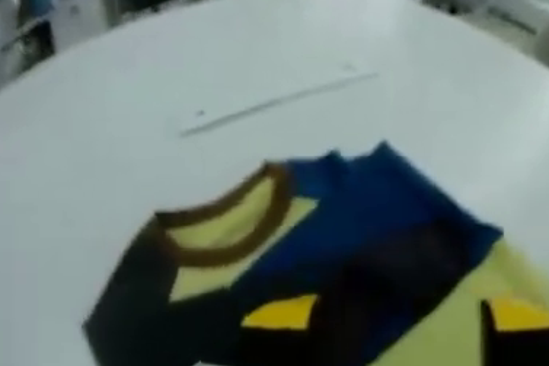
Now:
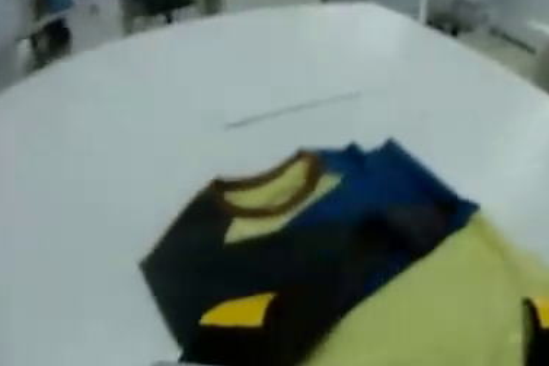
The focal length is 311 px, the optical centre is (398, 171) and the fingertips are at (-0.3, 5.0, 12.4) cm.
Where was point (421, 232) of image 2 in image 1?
[424, 275]
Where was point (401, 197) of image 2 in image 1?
[394, 223]
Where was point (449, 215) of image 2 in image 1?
[464, 248]
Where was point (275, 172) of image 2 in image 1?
[234, 197]
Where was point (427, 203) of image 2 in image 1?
[430, 230]
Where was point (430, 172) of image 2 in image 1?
[431, 185]
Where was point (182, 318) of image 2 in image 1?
out of view
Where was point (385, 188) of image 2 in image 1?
[373, 212]
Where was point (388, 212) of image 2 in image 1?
[377, 247]
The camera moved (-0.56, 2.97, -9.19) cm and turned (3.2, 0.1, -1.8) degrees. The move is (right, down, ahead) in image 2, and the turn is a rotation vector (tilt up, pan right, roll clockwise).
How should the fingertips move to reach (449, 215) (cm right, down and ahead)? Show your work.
Same point in image 1: (464, 248)
Lens distortion: small
With the camera's turn undone = (464, 248) rotated by (-3.2, -0.1, 1.8) degrees = (462, 269)
Disparity in y = 269 − 215 = 54 px
Pixels from centre = 269 − 171 = 98 px
Depth = (focal length × move down − pixels from centre × move ahead) / disparity = (311 × 2.97 − 98 × (-9.19)) / 54 = (923.67 − (-900.62)) / 54 = 1824.29 / 54 = 33.8 cm
Right of the camera = (x − centre x) × depth / focal length = (449 − 398) × 33.8 / 311 = 5.5 cm
Down from the camera = (y − centre y) × depth / focal length = (215 − 171) × 33.8 / 311 = 4.8 cm
From the fingertips = (right, down, depth) − fingertips = (5.5, 4.8, 33.8) − (-0.3, 5.0, 12.4) = (5.8, -0.2, 21.4) cm
Would the fingertips close on that exact spot? no
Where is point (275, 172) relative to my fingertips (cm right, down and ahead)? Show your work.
Same point in image 1: (234, 197)
Lens distortion: too large to triangulate
Estimated depth ≈ 33.0 cm
Right of the camera ≈ -13.8 cm
Down from the camera ≈ 0.2 cm
From the fingertips = (right, down, depth) − fingertips = (-13.8, 0.2, 33.0) − (-0.3, 5.0, 12.4) = (-13.5, -4.8, 20.6) cm
Would the fingertips close on that exact spot? no
